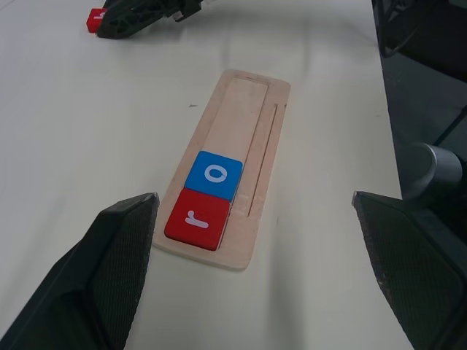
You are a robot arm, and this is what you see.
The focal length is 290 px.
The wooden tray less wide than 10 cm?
Yep

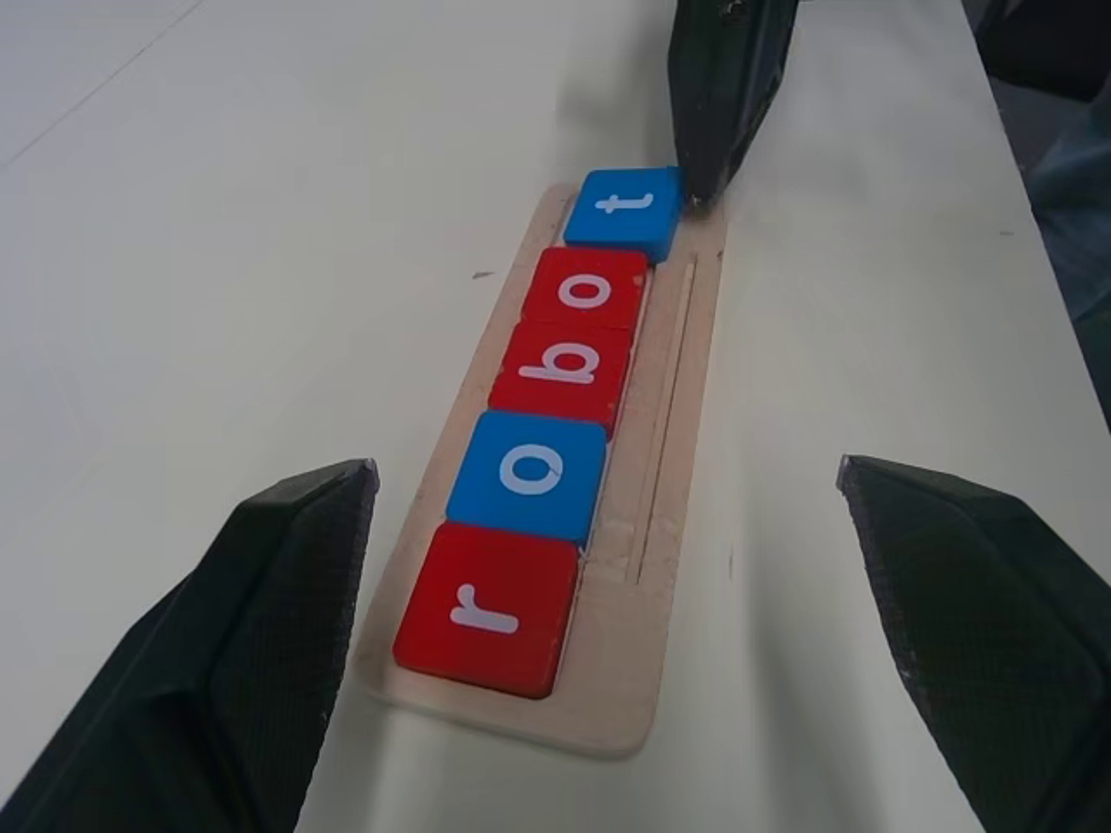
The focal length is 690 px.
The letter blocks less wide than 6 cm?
Yep

